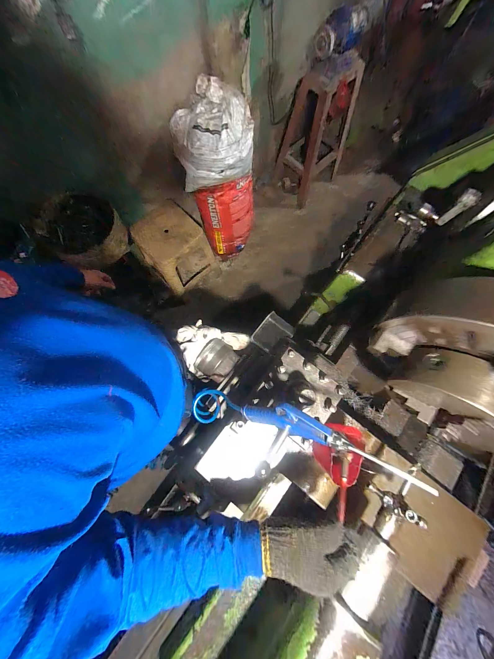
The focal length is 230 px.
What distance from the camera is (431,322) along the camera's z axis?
424 mm

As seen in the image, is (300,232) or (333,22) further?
(300,232)

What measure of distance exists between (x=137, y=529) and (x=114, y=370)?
249 millimetres

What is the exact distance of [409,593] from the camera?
1255 mm

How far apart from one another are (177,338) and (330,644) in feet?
2.04

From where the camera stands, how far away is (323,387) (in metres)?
0.44

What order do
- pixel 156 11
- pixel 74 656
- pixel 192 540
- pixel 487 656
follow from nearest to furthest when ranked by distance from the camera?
pixel 74 656
pixel 192 540
pixel 156 11
pixel 487 656

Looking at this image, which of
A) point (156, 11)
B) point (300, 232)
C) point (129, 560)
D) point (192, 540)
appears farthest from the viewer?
point (300, 232)

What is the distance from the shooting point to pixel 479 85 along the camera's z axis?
149.0 centimetres

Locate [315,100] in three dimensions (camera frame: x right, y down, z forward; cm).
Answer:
(41.9, -139.6, 139.0)

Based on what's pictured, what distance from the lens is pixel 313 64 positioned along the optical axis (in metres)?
1.23

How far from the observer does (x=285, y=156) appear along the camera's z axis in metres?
1.71

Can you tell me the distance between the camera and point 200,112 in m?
0.98

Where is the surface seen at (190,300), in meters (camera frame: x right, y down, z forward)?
(-0.391, -0.203, 1.592)

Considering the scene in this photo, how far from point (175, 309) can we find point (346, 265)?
3.767 feet

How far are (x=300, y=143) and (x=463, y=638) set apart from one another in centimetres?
284.1

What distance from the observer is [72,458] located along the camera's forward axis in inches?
8.40

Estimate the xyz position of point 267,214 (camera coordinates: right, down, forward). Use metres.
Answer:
(0.163, -0.919, 1.826)

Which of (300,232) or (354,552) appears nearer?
(354,552)

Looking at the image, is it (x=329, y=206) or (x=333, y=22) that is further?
(x=329, y=206)

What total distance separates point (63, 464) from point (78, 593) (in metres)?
0.15

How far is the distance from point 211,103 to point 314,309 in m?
1.01

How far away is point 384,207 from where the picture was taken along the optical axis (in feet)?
3.12
